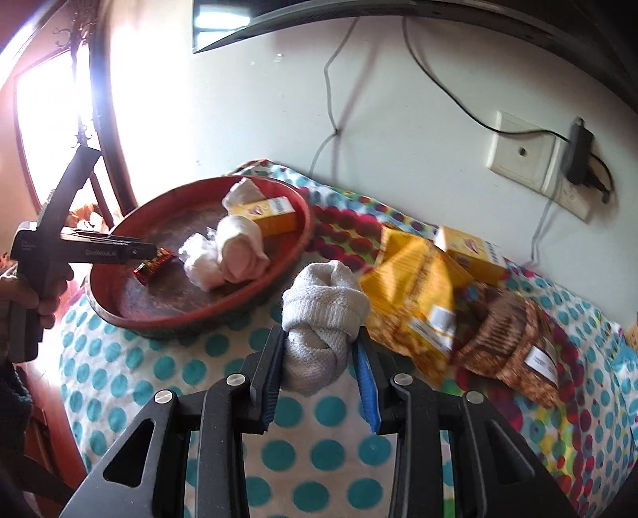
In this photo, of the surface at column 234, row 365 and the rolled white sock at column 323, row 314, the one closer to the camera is the rolled white sock at column 323, row 314.
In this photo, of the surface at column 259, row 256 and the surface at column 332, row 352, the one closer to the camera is the surface at column 332, row 352.
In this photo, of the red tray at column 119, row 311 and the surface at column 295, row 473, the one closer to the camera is the surface at column 295, row 473.
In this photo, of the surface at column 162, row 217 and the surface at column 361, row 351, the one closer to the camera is the surface at column 361, row 351.
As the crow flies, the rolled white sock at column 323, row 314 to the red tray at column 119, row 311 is 26.0 centimeters.
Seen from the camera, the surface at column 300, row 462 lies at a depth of 12.2 centimeters.
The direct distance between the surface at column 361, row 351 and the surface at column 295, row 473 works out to 10.5 centimeters.
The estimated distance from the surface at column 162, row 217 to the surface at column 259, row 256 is 27.6 centimeters.
